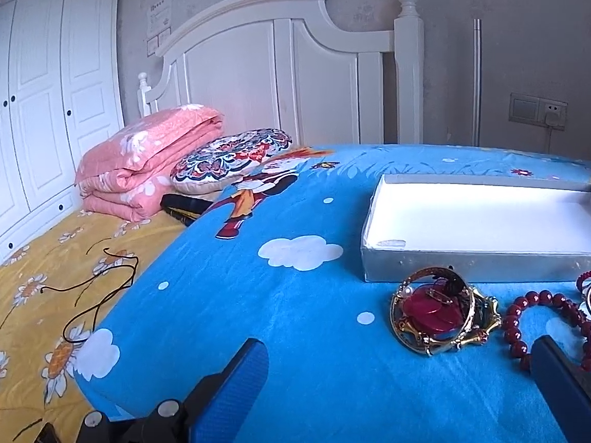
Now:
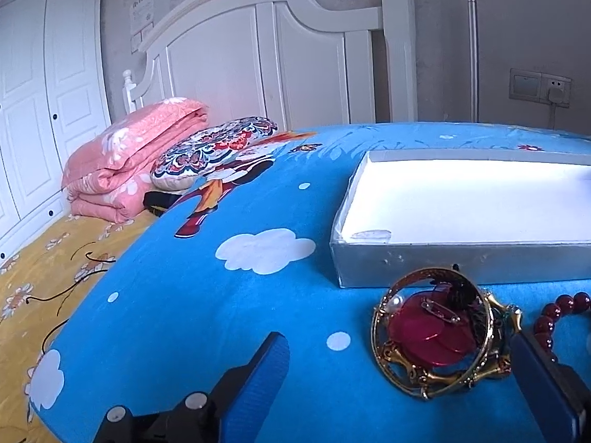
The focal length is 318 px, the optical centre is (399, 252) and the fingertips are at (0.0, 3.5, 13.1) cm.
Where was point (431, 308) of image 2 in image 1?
[433, 295]
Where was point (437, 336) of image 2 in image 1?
[436, 312]
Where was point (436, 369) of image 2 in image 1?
[435, 335]
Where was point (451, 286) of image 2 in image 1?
[447, 280]
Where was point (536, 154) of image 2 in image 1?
[524, 179]
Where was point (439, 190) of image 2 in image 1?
[440, 209]
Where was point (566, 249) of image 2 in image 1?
[538, 258]
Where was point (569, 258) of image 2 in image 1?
[538, 265]
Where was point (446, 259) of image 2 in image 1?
[444, 262]
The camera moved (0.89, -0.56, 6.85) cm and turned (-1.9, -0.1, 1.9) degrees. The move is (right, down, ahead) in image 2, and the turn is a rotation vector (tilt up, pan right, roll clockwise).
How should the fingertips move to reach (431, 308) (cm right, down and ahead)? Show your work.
Same point in image 1: (433, 295)
Lens distortion: small
With the camera's turn undone = (433, 295) rotated by (1.9, 0.1, -1.9) degrees = (435, 283)
Disparity in y = 283 - 308 = -25 px
Pixels from centre = 283 - 252 = 31 px
Depth = (focal length * move down - pixels from centre * move ahead) / disparity = (318 * (-0.56) - 31 * 6.85) / (-25) = (-178.08 - 212.35) / (-25) = -390.43 / (-25) = 15.6 cm
Right of the camera = (x - centre x) * depth / focal length = (431 - 399) * 15.6 / 318 = 1.6 cm
Down from the camera = (y - centre y) * depth / focal length = (308 - 252) * 15.6 / 318 = 2.7 cm
Offset = (right, down, depth) - fingertips = (1.6, 2.7, 15.6) - (0.0, 3.5, 13.1) = (1.6, -0.8, 2.5) cm
Between the fingers? no
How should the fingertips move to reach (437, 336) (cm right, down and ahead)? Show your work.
Same point in image 1: (436, 312)
Lens distortion: small
With the camera's turn undone = (436, 312) rotated by (1.9, 0.1, -1.9) degrees = (438, 300)
Disparity in y = 300 - 336 = -36 px
Pixels from centre = 300 - 252 = 48 px
Depth = (focal length * move down - pixels from centre * move ahead) / disparity = (318 * (-0.56) - 48 * 6.85) / (-36) = (-178.08 - 328.8) / (-36) = -506.88 / (-36) = 14.1 cm
Right of the camera = (x - centre x) * depth / focal length = (437 - 399) * 14.1 / 318 = 1.7 cm
Down from the camera = (y - centre y) * depth / focal length = (336 - 252) * 14.1 / 318 = 3.7 cm
Offset = (right, down, depth) - fingertips = (1.7, 3.7, 14.1) - (0.0, 3.5, 13.1) = (1.7, 0.2, 1.0) cm
Between the fingers? maybe
